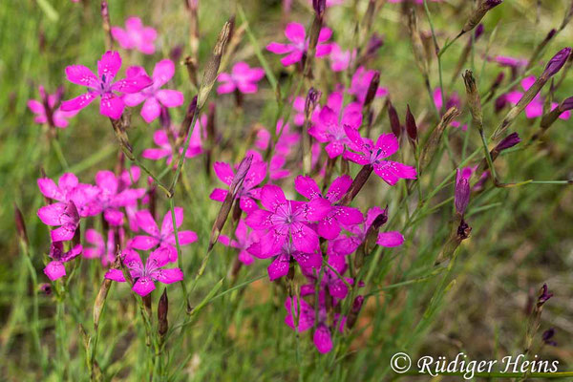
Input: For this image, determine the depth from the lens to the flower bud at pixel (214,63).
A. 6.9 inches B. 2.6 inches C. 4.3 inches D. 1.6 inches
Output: A.
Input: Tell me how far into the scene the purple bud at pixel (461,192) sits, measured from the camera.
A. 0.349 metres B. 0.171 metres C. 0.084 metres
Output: B.
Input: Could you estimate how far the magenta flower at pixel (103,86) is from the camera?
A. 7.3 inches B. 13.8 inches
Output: A.
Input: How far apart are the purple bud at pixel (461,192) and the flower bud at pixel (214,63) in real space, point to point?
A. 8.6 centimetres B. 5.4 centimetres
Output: B.
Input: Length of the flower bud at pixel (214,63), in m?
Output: 0.019 metres
